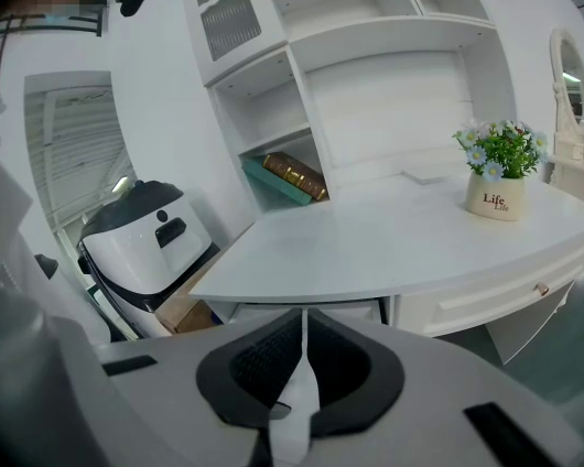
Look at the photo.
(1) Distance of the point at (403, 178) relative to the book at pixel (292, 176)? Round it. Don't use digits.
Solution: Forty centimetres.
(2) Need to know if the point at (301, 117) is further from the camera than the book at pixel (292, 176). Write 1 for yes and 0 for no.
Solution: 1
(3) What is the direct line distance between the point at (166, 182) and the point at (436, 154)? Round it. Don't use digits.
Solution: One hundred fifty-three centimetres.
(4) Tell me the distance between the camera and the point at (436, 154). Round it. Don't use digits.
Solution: Fifty-one centimetres.
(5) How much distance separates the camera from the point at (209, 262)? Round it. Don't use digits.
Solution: Sixty-one centimetres.
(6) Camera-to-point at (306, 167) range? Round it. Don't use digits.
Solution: Fifty-nine centimetres.
